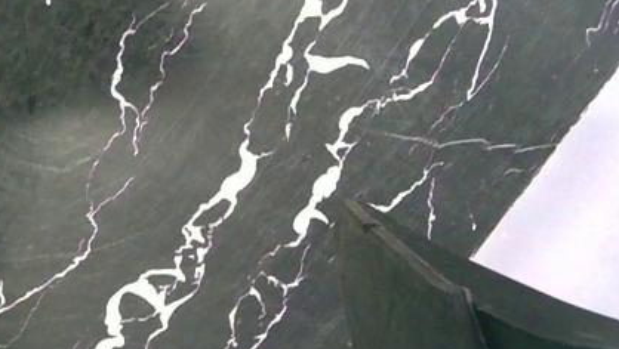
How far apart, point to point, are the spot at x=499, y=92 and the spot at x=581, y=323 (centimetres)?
It comes to 18.3 centimetres.

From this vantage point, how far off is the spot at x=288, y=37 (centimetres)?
Around 21.0 centimetres.

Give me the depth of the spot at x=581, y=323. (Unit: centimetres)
The spot at x=581, y=323 sits about 8.2 centimetres away.

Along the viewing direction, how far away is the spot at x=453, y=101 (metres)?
Estimated at 0.248 metres.

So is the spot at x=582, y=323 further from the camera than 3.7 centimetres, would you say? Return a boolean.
true

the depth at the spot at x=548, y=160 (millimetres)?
About 280 millimetres from the camera.

